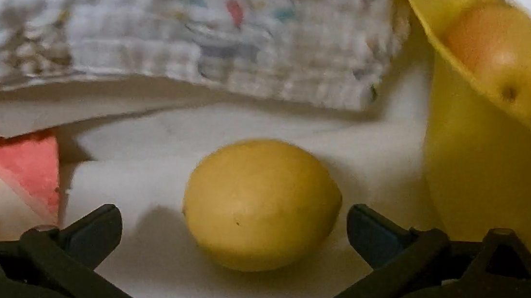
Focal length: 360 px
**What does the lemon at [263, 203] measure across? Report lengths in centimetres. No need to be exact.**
I'd say 6 cm.

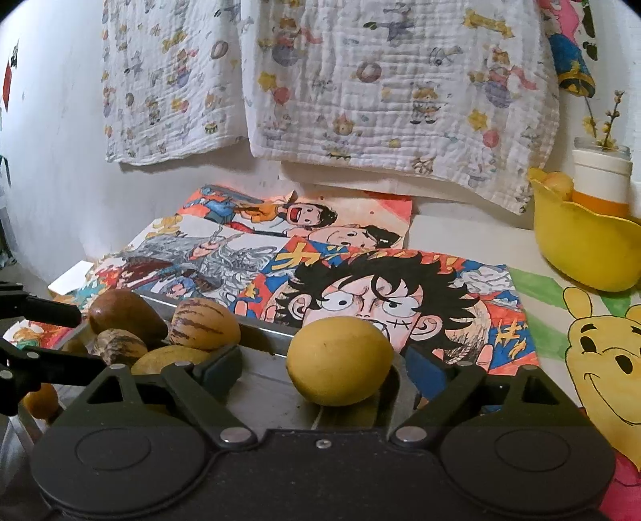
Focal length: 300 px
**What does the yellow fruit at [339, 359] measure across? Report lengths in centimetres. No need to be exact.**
I'd say 6 cm.

